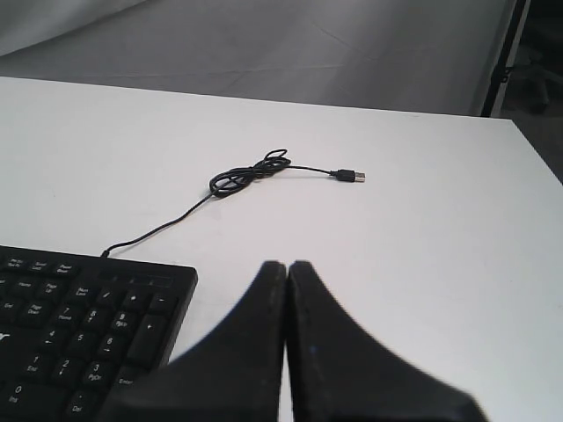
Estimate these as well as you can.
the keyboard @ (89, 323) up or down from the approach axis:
down
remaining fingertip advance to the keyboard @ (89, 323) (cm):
14.4
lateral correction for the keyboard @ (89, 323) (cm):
left: 12.7
